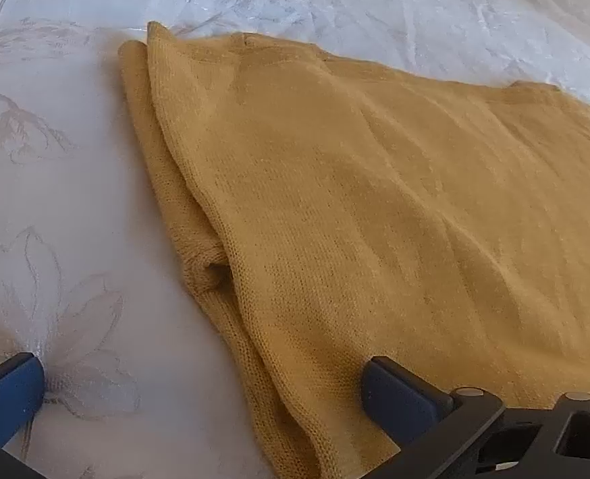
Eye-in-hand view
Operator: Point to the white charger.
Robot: No white charger visible
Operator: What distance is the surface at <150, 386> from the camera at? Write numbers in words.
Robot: Twelve centimetres
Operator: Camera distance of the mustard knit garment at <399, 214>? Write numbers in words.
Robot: Nineteen centimetres
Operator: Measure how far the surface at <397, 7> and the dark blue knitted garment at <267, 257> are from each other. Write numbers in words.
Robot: Not in the image
